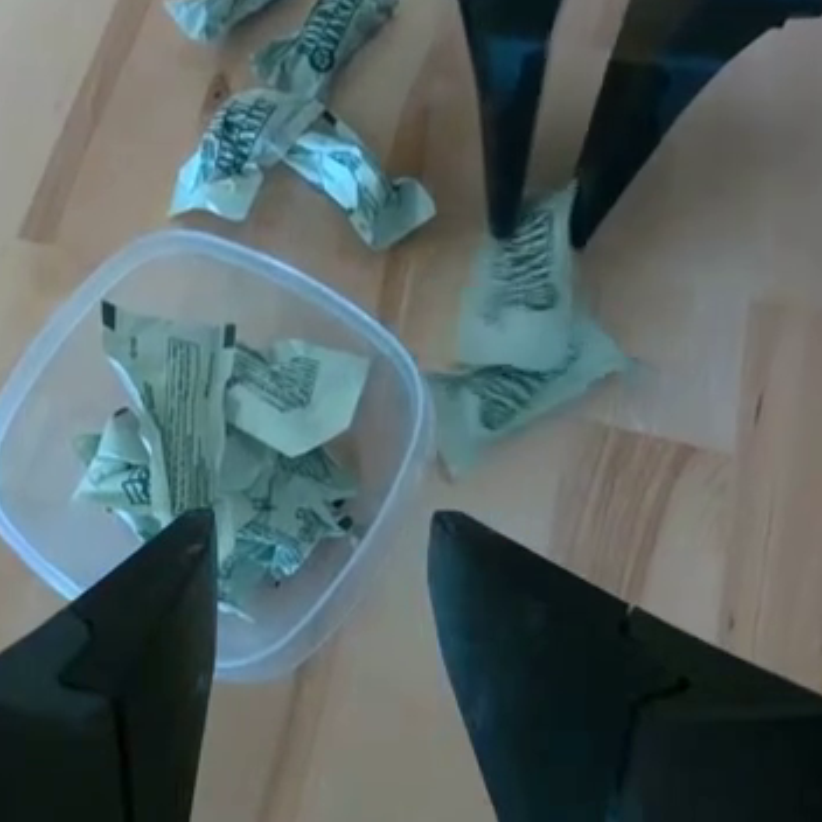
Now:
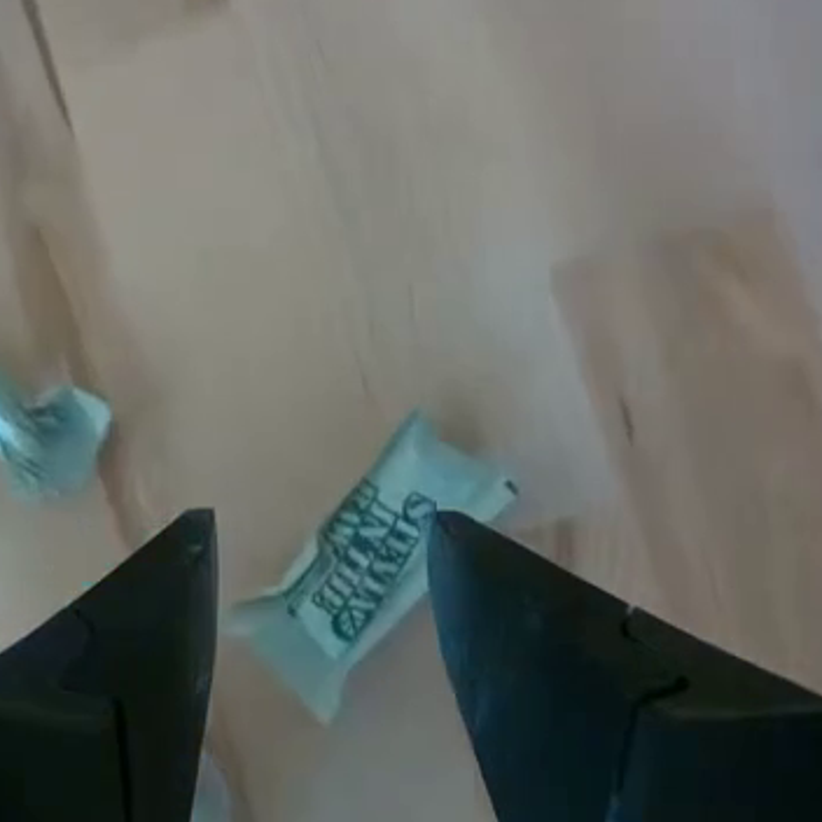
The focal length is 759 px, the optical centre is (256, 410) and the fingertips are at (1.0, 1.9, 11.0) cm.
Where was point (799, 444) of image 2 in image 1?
out of view
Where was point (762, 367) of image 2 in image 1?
out of view
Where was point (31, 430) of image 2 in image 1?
[384, 192]
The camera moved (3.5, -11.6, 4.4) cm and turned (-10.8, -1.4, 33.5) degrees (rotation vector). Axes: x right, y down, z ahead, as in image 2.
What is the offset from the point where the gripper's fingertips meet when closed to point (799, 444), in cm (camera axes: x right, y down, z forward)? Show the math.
Match in image 1: out of view, so can't triangulate
Depth ≈ 14.2 cm
Right of the camera ≈ 10.3 cm
Down from the camera ≈ 0.7 cm
Offset = (right, down, depth) - fingertips = (10.3, 0.7, 14.2) - (1.0, 1.9, 11.0) = (9.3, -1.2, 3.2) cm
Between the fingers? no
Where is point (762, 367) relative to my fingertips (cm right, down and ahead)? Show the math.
Match in image 1: out of view, so can't triangulate
Depth ≈ 14.3 cm
Right of the camera = (x - centre x) * depth / focal length = (762 - 256) * 14.3 / 759 = 9.5 cm
Down from the camera = (y - centre y) * depth / focal length = (367 - 410) * 14.3 / 759 = -0.8 cm
Offset = (right, down, depth) - fingertips = (9.5, -0.8, 14.3) - (1.0, 1.9, 11.0) = (8.5, -2.7, 3.3) cm
Between the fingers? no
